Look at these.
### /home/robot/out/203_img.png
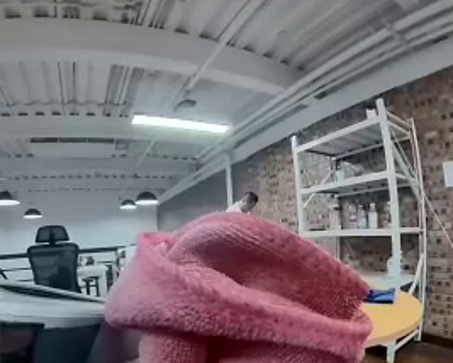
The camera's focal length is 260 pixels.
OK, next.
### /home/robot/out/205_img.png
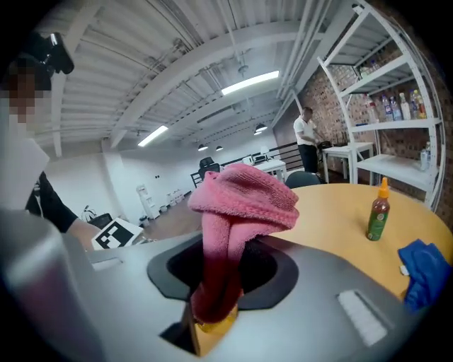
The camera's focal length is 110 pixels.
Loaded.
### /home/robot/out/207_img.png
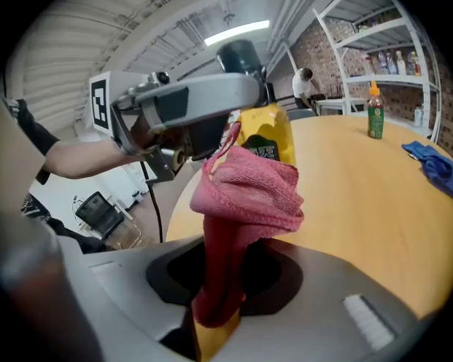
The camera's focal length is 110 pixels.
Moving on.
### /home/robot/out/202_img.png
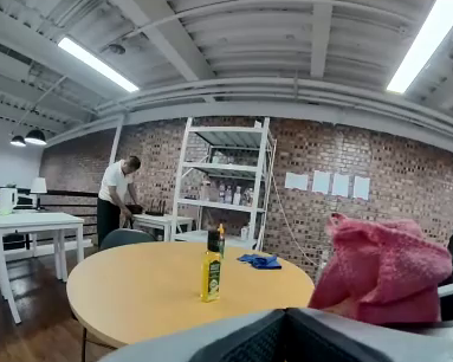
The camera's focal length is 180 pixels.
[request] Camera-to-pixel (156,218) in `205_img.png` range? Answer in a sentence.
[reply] The depth of pixel (156,218) in `205_img.png` is 3.25m.
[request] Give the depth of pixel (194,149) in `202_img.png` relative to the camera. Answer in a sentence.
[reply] The depth of pixel (194,149) in `202_img.png` is 2.97m.
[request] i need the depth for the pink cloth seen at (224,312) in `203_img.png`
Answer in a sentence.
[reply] The pink cloth seen at (224,312) in `203_img.png` has a depth from the camera of 0.06m.
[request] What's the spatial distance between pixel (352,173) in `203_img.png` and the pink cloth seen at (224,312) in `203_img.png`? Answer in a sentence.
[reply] Taking depth into account, pixel (352,173) in `203_img.png` and the pink cloth seen at (224,312) in `203_img.png` are 3.02m apart.
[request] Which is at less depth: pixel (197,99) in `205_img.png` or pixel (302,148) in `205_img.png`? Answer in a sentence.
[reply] Comparing how far pixel (197,99) in `205_img.png` and pixel (302,148) in `205_img.png` are from the camera, the nearer is pixel (302,148) in `205_img.png`.
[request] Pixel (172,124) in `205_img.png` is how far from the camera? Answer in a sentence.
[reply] The range from the camera to pixel (172,124) in `205_img.png` is 3.46m.
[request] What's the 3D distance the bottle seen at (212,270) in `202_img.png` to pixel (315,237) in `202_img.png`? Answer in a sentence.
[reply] In the real scene, the bottle seen at (212,270) in `202_img.png` and pixel (315,237) in `202_img.png` are separated by 2.04m, point to point.
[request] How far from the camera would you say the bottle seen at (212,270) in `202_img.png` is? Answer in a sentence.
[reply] The photo places the bottle seen at (212,270) in `202_img.png` at a depth of 0.46m.
